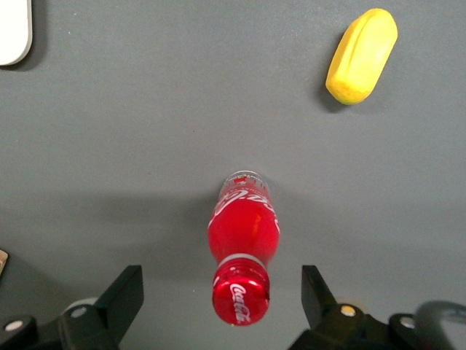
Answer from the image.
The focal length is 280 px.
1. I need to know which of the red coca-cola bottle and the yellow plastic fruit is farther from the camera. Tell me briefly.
The yellow plastic fruit.
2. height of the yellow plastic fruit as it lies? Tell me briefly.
It stands 4.5 cm high.
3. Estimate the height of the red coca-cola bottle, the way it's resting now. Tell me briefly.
Its top is 18.8 cm up.
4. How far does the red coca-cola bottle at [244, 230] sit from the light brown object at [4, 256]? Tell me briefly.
~32.6 cm
